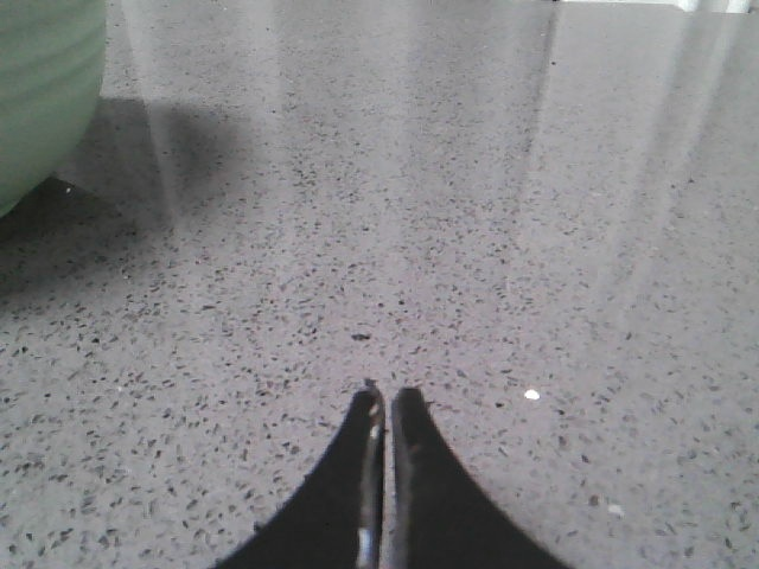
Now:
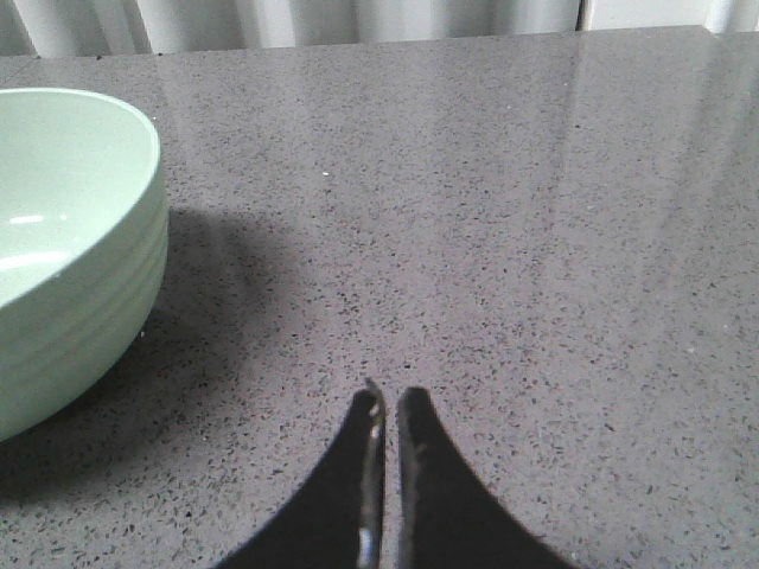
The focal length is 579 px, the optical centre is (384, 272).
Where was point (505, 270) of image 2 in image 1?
[476, 161]
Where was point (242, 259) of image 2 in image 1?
[191, 138]
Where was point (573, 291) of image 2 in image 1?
[547, 179]
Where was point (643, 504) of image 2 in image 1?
[621, 347]
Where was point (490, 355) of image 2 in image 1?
[457, 223]
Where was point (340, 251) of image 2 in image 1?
[300, 140]
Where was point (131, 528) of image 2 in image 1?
[23, 350]
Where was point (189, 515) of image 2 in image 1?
[96, 340]
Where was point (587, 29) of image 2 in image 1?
[564, 0]
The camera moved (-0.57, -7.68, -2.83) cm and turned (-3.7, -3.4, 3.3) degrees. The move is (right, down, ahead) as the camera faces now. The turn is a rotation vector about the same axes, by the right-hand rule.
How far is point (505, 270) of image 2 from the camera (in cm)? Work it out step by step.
Match in image 1: (476, 161)
Lens distortion: small
With the camera's turn undone = (476, 161) rotated by (3.7, 3.4, -3.3) degrees = (505, 114)
Disparity in y = 114 - 270 = -156 px
Pixels from centre = 114 - 272 = -158 px
Depth = (focal length * move down - pixels from centre * move ahead) / disparity = (579 * (-7.68) - (-158) * (-2.83)) / (-156) = (-4446.72 - 447.14) / (-156) = -4893.86 / (-156) = 31.4 cm
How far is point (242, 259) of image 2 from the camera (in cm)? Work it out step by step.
Match in image 1: (191, 138)
Lens distortion: small
With the camera's turn undone = (191, 138) rotated by (3.7, 3.4, -3.3) degrees = (217, 111)
Disparity in y = 111 - 259 = -148 px
Pixels from centre = 111 - 272 = -161 px
Depth = (focal length * move down - pixels from centre * move ahead) / disparity = (579 * (-7.68) - (-161) * (-2.83)) / (-148) = (-4446.72 - 455.63) / (-148) = -4902.35 / (-148) = 33.1 cm
